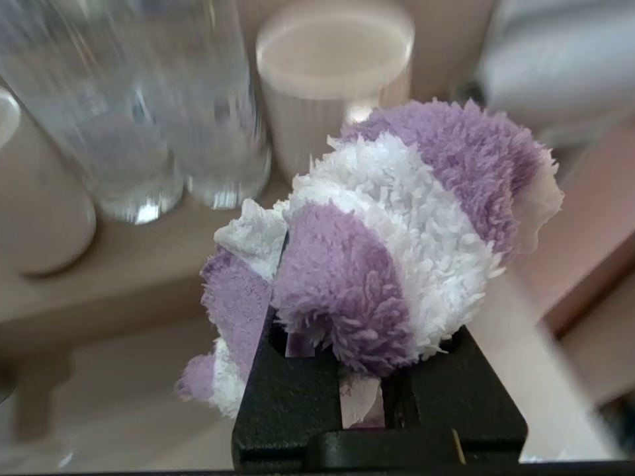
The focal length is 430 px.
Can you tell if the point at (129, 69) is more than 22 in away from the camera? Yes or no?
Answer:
no
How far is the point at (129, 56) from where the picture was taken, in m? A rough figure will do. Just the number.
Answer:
0.22
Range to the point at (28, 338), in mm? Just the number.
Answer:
511
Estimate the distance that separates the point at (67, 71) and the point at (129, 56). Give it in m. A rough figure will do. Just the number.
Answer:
0.03
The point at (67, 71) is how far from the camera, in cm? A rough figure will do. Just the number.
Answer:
22
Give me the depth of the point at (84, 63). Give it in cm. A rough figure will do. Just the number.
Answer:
22
